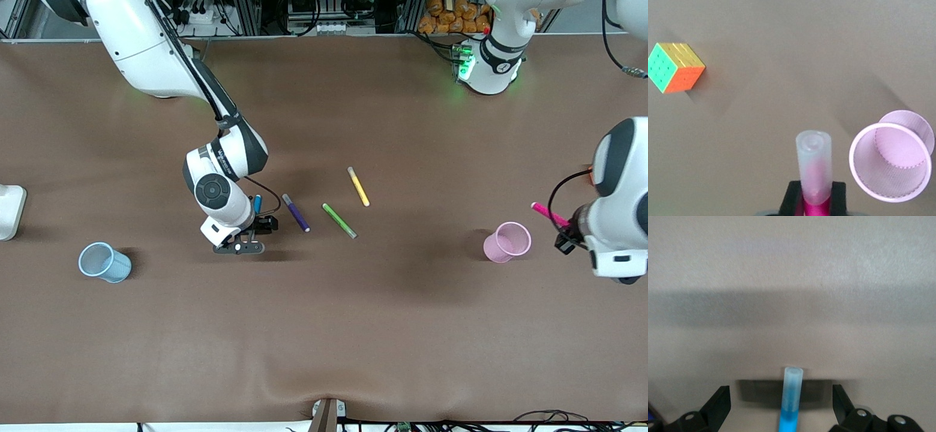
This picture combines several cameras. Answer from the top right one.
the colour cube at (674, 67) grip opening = 8.4 cm.
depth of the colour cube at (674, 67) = 47.8 cm.
